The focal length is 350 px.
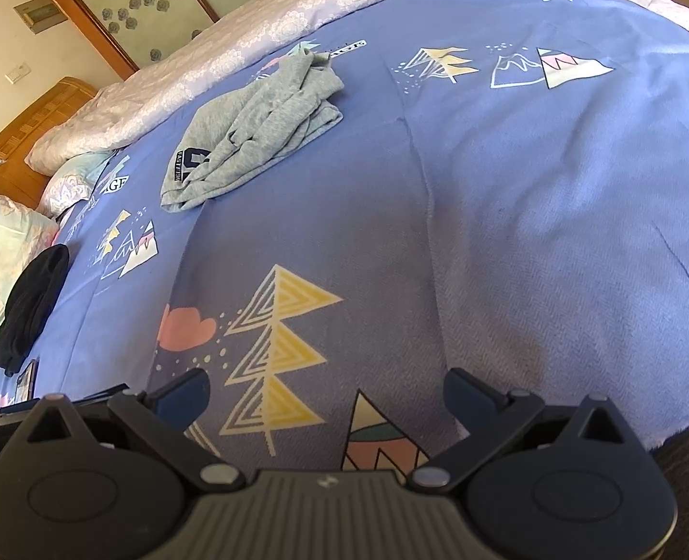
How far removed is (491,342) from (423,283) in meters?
0.058

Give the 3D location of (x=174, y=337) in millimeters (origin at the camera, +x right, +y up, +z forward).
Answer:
(-139, -47, 268)

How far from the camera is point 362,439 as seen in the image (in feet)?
0.539

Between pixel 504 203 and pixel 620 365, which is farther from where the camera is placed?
pixel 504 203

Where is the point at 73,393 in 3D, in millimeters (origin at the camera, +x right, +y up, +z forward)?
(-310, -130, 310)

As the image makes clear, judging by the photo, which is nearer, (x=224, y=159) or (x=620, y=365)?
(x=620, y=365)

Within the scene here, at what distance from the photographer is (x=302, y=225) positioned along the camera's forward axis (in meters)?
0.289

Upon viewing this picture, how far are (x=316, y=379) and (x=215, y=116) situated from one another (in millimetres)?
408

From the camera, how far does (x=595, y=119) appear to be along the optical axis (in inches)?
8.43

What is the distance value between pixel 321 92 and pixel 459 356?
1.030 ft

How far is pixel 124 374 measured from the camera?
282 millimetres

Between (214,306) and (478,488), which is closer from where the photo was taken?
(478,488)

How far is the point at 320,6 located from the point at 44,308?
0.897m

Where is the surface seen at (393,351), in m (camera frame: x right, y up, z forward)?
(0.026, -0.037, 0.186)

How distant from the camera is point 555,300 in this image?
0.518 ft

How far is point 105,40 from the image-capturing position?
1546 millimetres

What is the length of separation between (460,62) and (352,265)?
0.987 feet

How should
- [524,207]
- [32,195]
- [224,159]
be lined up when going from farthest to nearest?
[32,195] → [224,159] → [524,207]

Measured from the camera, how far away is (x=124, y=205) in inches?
23.04

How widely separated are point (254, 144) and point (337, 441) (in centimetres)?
31.4

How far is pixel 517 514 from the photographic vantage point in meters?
0.044

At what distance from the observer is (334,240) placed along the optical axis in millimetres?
261

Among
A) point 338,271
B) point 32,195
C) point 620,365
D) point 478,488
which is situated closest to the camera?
point 478,488
